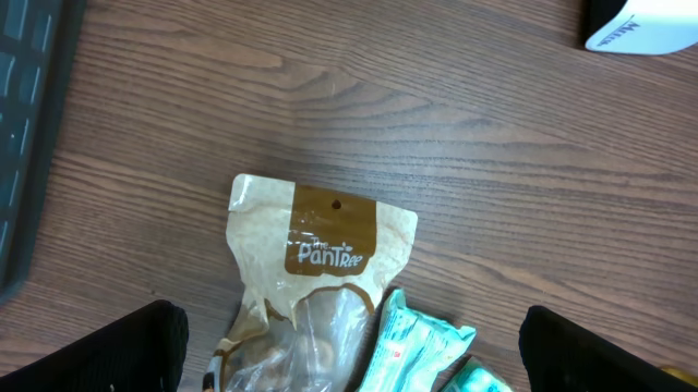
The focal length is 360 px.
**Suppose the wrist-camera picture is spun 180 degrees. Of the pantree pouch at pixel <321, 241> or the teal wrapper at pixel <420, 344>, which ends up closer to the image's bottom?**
the pantree pouch

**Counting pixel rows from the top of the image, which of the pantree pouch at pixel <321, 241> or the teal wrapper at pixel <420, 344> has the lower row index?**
the pantree pouch

